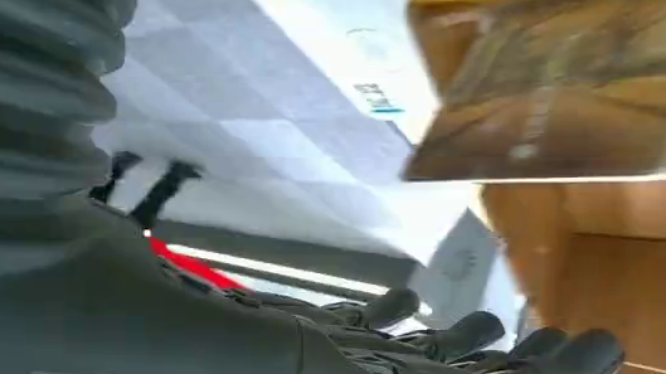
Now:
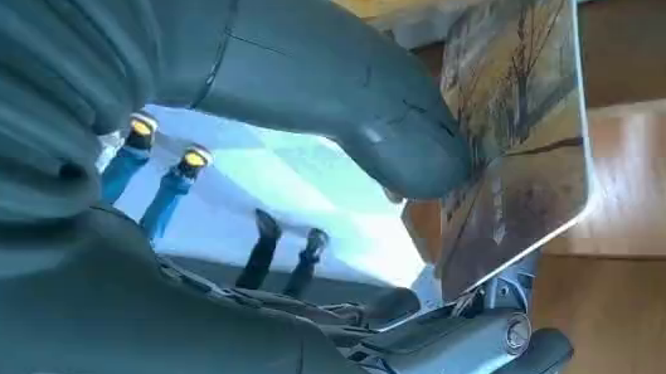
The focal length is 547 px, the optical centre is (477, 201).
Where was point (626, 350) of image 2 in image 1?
out of view
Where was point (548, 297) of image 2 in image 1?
[608, 278]
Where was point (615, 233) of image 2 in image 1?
out of view
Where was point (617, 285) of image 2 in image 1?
out of view
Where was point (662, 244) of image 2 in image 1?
out of view
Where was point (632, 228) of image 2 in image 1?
out of view
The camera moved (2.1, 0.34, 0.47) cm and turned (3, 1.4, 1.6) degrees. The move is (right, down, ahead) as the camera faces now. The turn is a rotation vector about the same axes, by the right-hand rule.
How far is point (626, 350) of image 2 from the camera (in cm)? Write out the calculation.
In image 1: out of view, so can't triangulate
Estimated depth ≈ 19.0 cm
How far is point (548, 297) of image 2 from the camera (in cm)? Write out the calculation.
In image 1: (608, 278)
Lens distortion: small
With the camera's turn undone = (608, 278) rotated by (-3, -1.4, -1.6) degrees = (598, 303)
Parallax in x = 598 - 548 = 50 px
Pixels from centre = 598 - 477 = 121 px
Depth = (focal length · move right - pixels from centre · move ahead) / parallax = (547 · 2.1 - 121 · 0.47) / 50 = (1148.7 - 56.87) / 50 = 1091.83 / 50 = 21.8 cm
